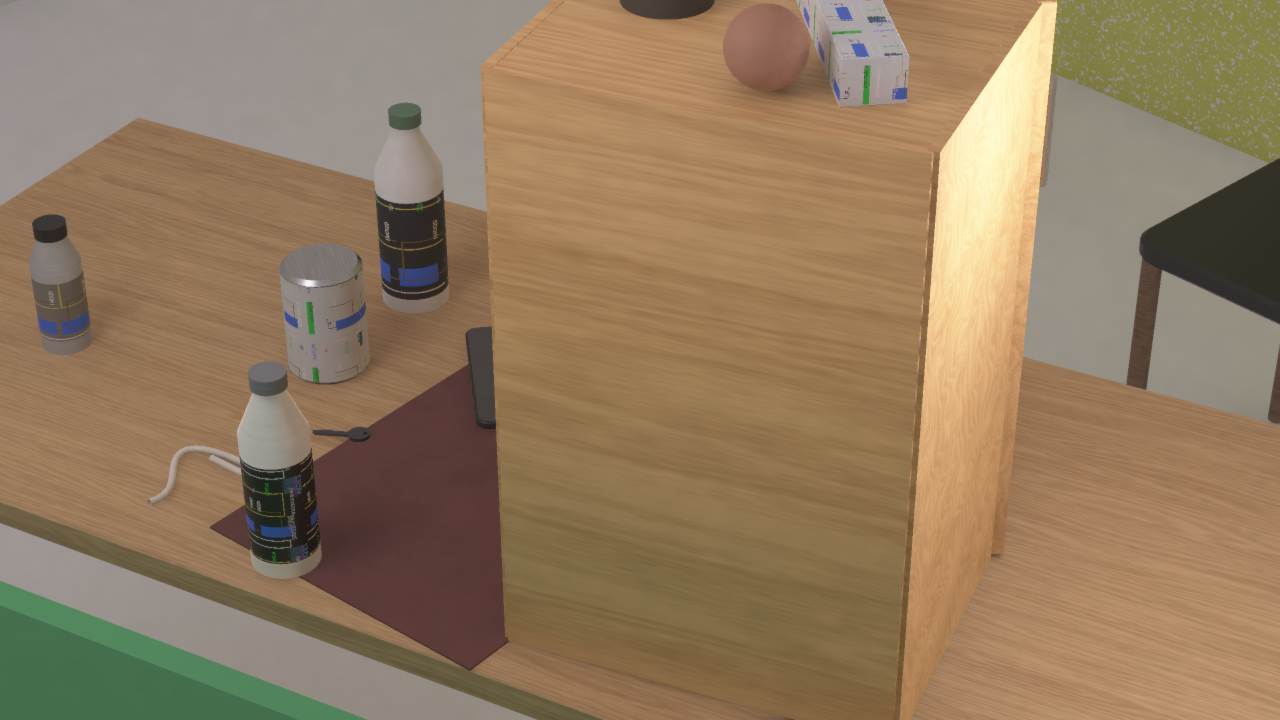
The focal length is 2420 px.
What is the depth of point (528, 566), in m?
1.83
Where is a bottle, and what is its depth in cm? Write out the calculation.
Position in the image: (278, 477)
Endpoints: (241, 473), (312, 466)
Size in the image = √((312 − 241)² + (473 − 466)²) = 71 px
Physical size ≈ 5.6 cm
Distance from the camera = focal length × physical size ÷ size in the image = 2420 × 5.6 ÷ 71 = 190.9 cm
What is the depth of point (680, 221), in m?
1.62
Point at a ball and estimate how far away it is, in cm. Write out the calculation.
Position in the image: (766, 47)
Endpoints: (723, 47), (809, 47)
Size in the image = 809 − 723 = 86 px
Physical size ≈ 5.6 cm
Distance from the camera = focal length × physical size ÷ size in the image = 2420 × 5.6 ÷ 86 = 157.6 cm
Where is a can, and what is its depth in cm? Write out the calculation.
Position in the image: (324, 313)
Endpoints: (318, 244), (332, 383)
Size in the image = √((332 − 318)² + (383 − 244)²) = 140 px
Physical size ≈ 12.6 cm
Distance from the camera = focal length × physical size ÷ size in the image = 2420 × 12.6 ÷ 140 = 217.8 cm
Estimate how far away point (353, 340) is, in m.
2.18
